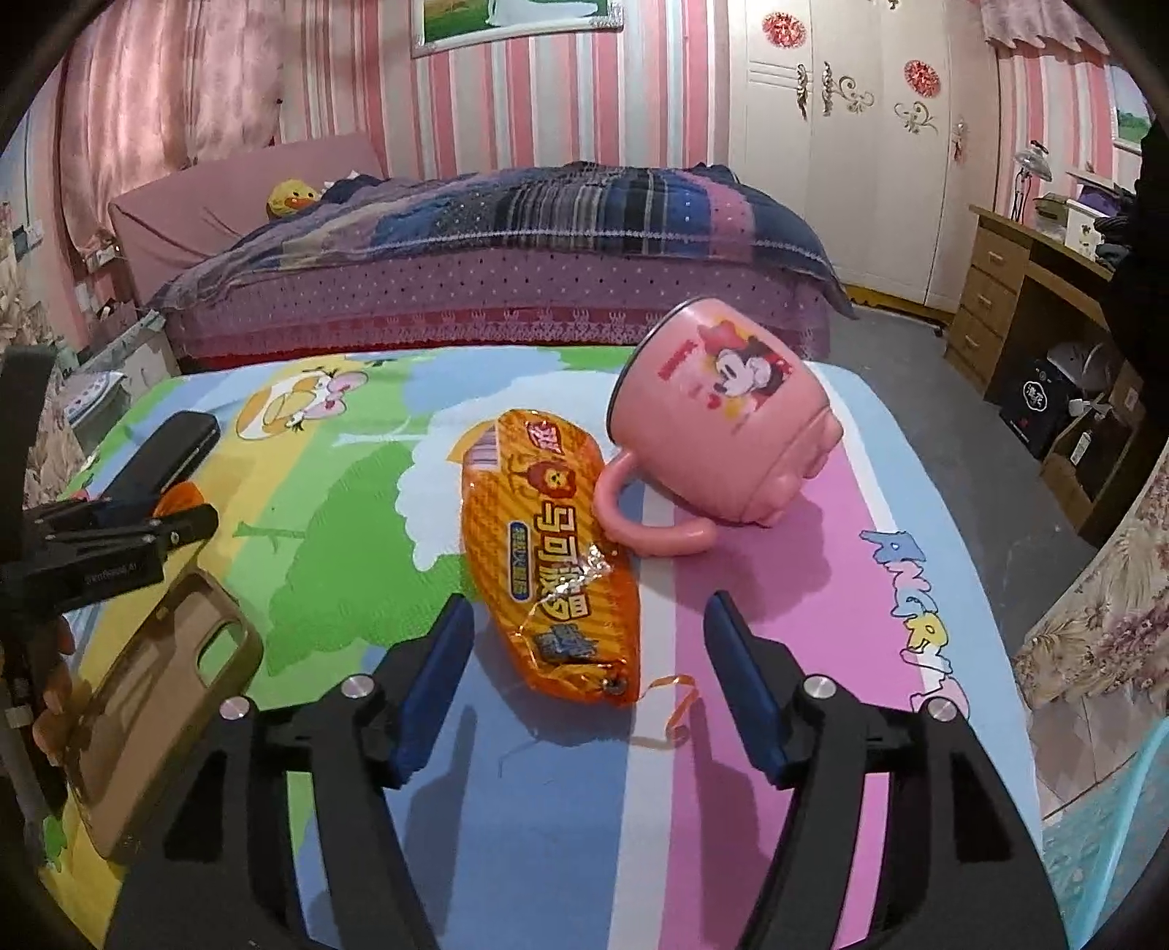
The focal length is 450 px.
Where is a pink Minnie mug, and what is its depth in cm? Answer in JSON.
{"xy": [724, 432], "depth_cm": 14.4}
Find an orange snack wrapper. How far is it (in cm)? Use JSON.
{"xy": [556, 556], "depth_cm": 14.0}
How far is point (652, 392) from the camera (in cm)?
15.4
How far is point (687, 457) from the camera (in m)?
0.154
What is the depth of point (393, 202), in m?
1.192
